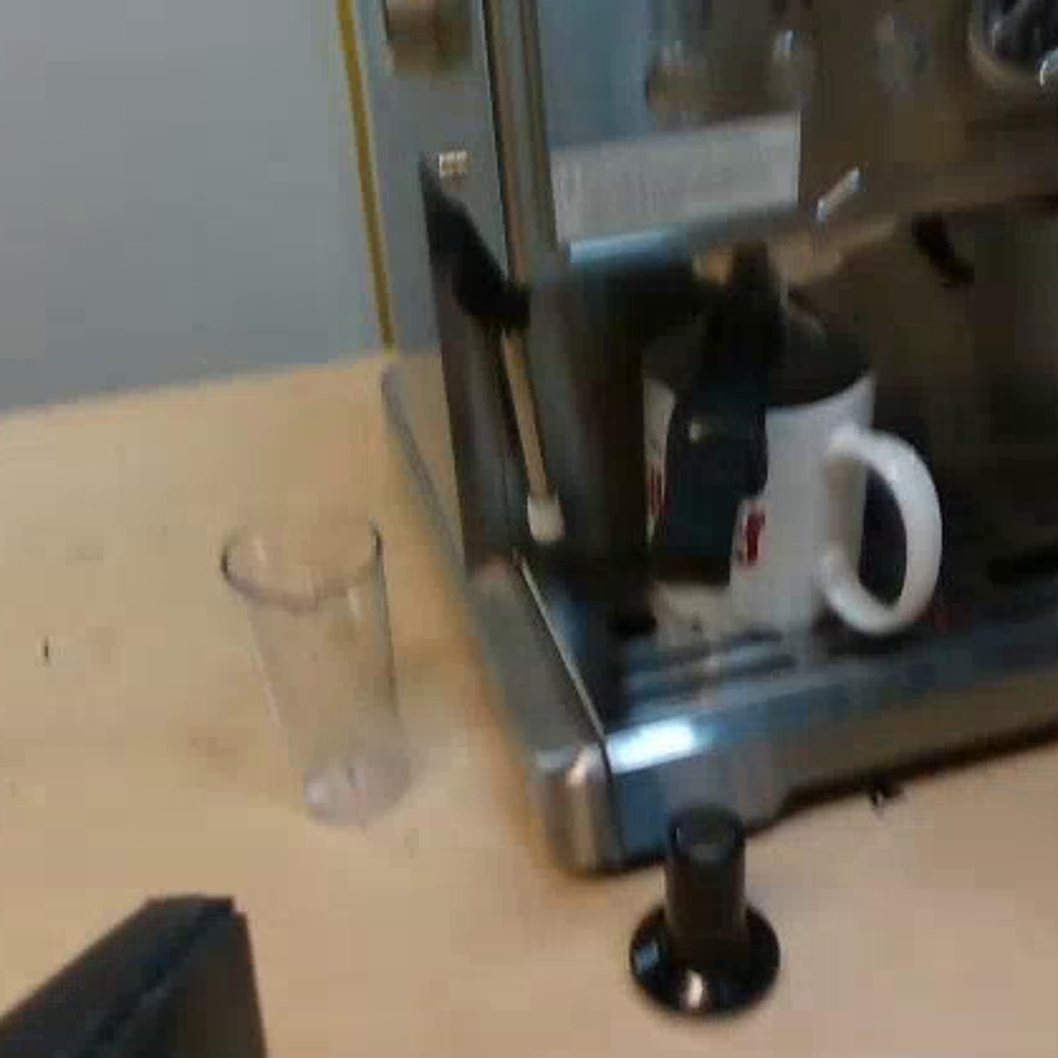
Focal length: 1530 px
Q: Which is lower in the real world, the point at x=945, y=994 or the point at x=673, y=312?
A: the point at x=945, y=994
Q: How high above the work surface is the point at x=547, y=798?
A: about 4.0 cm
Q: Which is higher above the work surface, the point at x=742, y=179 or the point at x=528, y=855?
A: the point at x=742, y=179
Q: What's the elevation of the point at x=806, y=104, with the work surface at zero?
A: about 26.1 cm
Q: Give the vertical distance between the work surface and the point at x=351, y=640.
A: about 8.8 cm
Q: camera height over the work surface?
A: about 41.3 cm
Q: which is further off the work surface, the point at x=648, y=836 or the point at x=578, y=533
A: the point at x=578, y=533
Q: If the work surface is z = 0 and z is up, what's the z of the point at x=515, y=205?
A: about 24.5 cm
